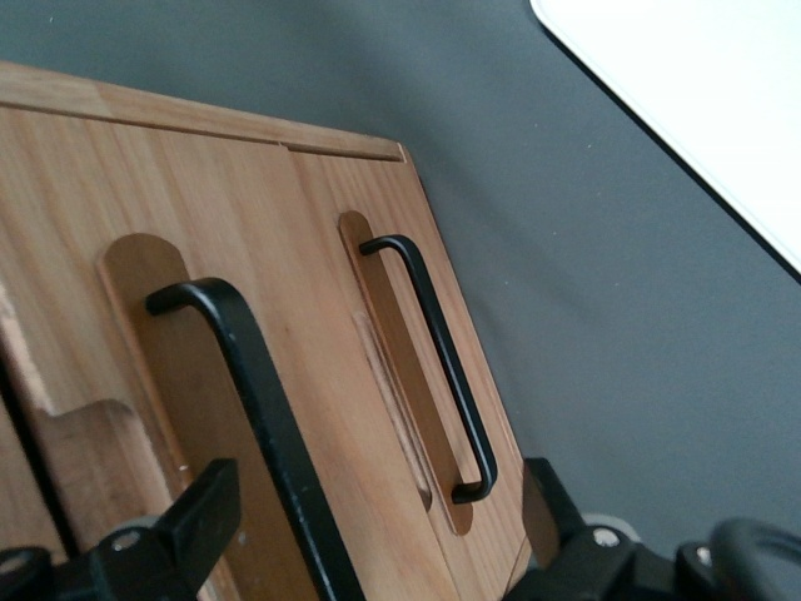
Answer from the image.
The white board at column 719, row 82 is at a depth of 29.5 centimetres.
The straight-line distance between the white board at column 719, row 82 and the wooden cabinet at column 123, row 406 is 35.8 centimetres.
